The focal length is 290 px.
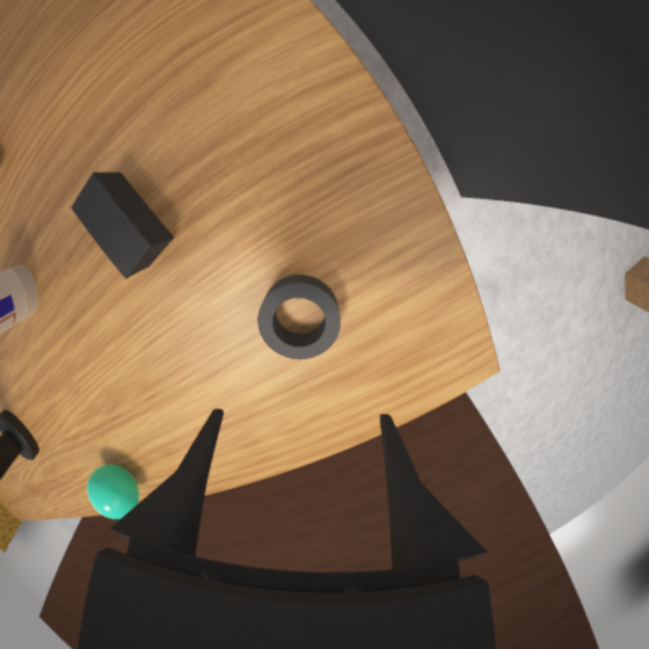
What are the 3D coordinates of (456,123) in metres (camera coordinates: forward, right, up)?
(0.548, 0.320, 0.490)

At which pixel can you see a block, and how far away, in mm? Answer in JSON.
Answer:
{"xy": [121, 223], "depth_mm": 132}

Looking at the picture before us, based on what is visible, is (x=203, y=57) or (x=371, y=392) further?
(x=371, y=392)

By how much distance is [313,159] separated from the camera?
152 mm

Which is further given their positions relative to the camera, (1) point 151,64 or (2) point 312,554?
(2) point 312,554

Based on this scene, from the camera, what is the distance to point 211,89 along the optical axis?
0.421 feet

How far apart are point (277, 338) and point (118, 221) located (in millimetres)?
120

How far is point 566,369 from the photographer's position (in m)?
1.092

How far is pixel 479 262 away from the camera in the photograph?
87.6 centimetres

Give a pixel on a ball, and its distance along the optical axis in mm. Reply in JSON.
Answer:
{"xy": [112, 490], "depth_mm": 221}

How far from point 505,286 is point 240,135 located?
3.420ft

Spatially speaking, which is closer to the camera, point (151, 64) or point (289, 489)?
point (151, 64)

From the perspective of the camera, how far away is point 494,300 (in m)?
0.934

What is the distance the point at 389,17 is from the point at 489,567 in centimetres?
106.7

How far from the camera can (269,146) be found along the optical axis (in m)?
0.147

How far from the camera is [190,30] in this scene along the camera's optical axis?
0.348 ft

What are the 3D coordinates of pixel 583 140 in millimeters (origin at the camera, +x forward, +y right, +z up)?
(245, 376, 267)

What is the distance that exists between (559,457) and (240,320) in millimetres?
2278

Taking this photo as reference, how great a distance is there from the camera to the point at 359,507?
44.8 cm
